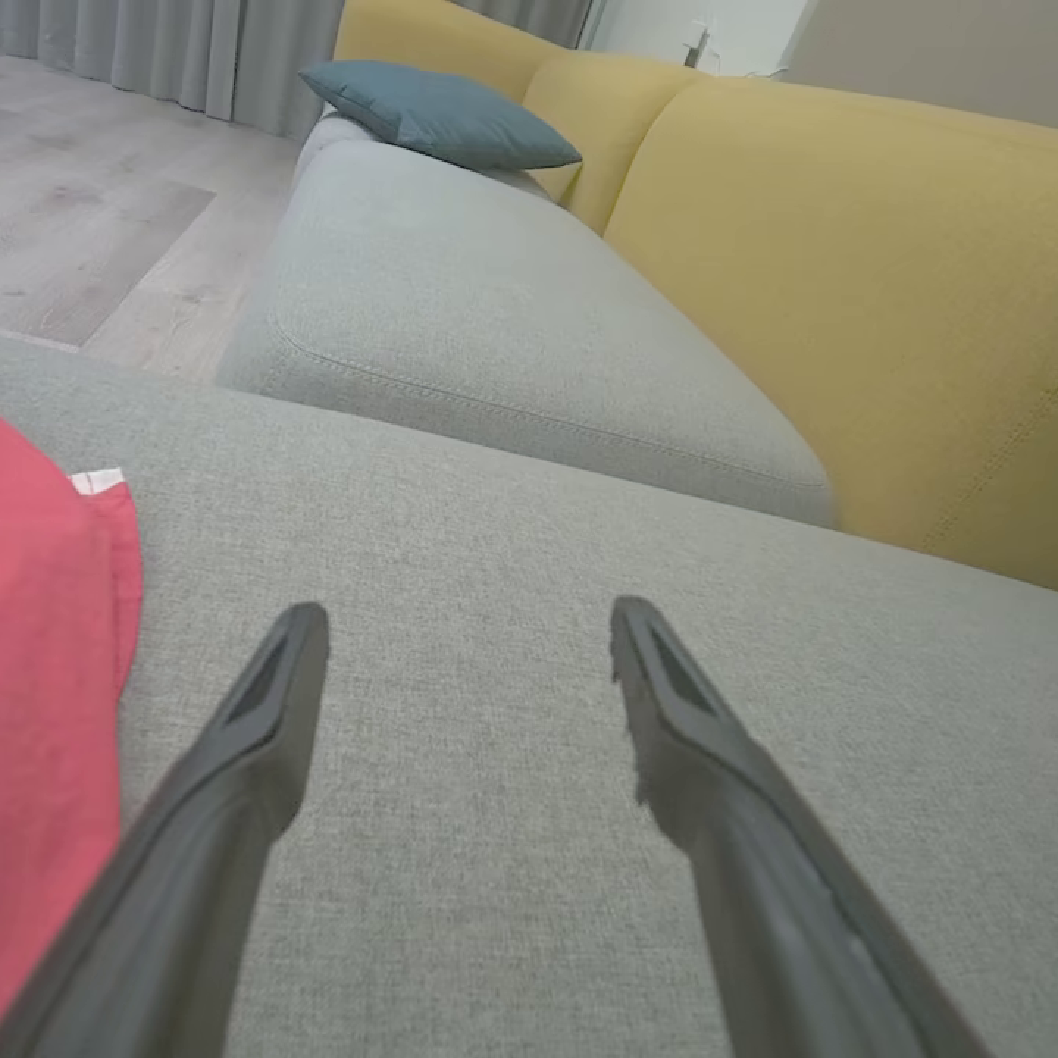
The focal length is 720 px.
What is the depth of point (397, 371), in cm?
54.0
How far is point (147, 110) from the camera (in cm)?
276.4
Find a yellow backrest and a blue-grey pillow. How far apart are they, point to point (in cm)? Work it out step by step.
Yellow backrest: pixel (1035, 313), depth ≈ 56.3 cm
Blue-grey pillow: pixel (428, 112), depth ≈ 142.3 cm
Offset across the image ≈ 87.8 cm
Depth offset = 142.3 - 56.3 = 86.0 cm
Straight-line distance = √(offset across the image² + depth offset²) = √(87.8² + 86.0²) = 122.9 cm
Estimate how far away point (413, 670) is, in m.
0.224
